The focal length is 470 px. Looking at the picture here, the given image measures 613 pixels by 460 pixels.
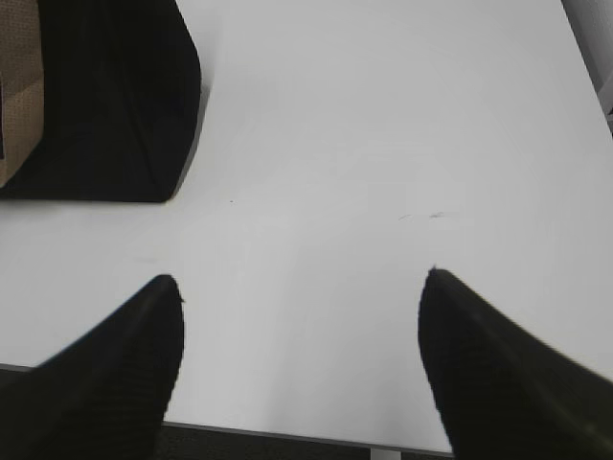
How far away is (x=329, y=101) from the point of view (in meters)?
0.486

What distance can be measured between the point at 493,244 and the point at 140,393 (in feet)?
1.155

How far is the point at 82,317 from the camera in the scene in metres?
0.345

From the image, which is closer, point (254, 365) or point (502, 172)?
point (254, 365)

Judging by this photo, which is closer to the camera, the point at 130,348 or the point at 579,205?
the point at 130,348

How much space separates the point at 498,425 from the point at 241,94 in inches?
17.65

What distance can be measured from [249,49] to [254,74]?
0.043m

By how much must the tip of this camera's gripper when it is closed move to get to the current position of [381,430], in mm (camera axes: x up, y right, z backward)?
(-116, 49, -186)

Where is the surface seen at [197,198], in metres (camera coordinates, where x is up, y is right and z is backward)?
(0.012, -0.097, -0.409)

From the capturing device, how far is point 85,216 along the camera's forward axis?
396 mm

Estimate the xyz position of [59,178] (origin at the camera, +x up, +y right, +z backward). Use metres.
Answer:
(0.028, -0.204, -0.388)

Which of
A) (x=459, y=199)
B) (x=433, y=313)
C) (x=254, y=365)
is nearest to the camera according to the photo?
(x=433, y=313)

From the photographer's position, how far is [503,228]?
401mm

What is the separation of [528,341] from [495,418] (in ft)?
0.049

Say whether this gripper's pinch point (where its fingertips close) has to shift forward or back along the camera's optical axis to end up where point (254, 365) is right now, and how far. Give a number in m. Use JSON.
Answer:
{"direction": "forward", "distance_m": 0.208}

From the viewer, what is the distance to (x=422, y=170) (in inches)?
17.14

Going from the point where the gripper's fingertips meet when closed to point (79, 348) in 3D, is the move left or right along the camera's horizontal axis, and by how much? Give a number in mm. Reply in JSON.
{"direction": "left", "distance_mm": 39}

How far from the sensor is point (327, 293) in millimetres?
361

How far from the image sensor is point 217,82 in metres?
0.496

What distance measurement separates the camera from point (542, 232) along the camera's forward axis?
0.400 m

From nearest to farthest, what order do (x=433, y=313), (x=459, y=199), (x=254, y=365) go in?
(x=433, y=313)
(x=254, y=365)
(x=459, y=199)

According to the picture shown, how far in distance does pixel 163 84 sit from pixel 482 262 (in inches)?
11.74

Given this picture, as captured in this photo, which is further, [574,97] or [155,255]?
[574,97]

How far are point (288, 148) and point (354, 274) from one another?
0.475 ft

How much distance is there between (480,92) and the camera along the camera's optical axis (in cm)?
49.9

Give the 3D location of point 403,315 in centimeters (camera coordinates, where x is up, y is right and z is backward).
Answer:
(-7.7, 7.1, -35.3)

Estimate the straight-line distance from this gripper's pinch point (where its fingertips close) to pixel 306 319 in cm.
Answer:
23.4
